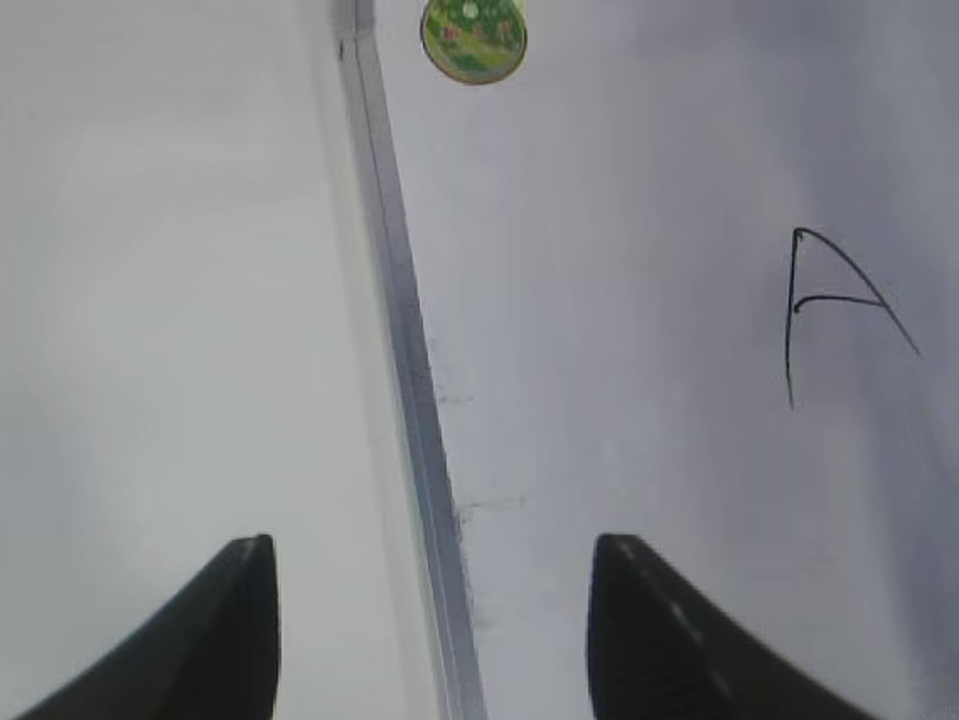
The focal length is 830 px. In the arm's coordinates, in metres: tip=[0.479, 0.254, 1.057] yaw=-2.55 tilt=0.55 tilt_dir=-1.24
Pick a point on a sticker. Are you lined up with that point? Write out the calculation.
Sticker: at (474, 37)
Going straight down, the gripper lands at: (332, 544)
Gap right in the picture ≈ 0.068 m
Gap up in the picture ≈ 0.265 m
Picture right, in the arm's axes = (cos(yaw), sin(yaw)) = (cos(-2.55), sin(-2.55)) = (-0.830, -0.558)
Picture up, in the arm's axes = (-sin(yaw), cos(yaw)) = (0.558, -0.830)
Move = gap right × picture right + gap up × picture up = 0.068 × (-0.830, -0.558) + 0.265 × (0.558, -0.830) = (0.091, -0.258) m
Goal = tip + move = (0.479, 0.254) + (0.091, -0.258) = (0.570, -0.004) m
Length of the move = √(0.091² + (-0.258)²) = 0.274 m
Lined up (within 0.02 m)? 0.274 ≥ 0.02, so no
